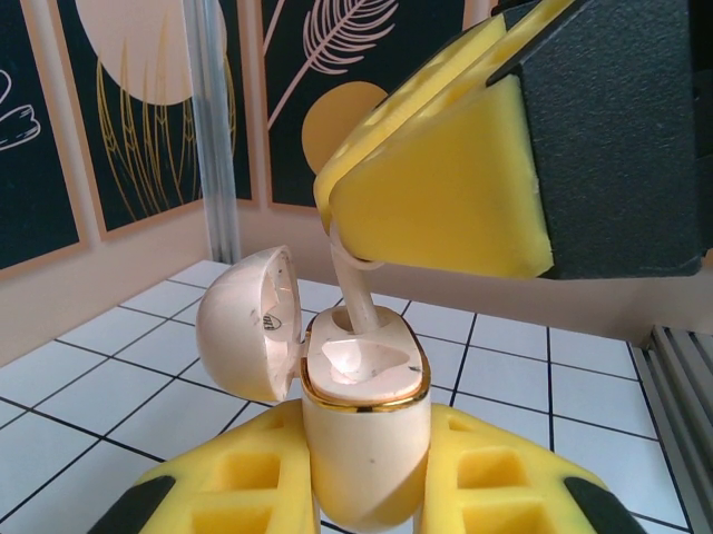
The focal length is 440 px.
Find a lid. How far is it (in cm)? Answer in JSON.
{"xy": [248, 323], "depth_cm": 6.5}
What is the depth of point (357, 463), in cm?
6.6
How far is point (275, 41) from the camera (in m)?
0.69
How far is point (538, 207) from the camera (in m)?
0.07
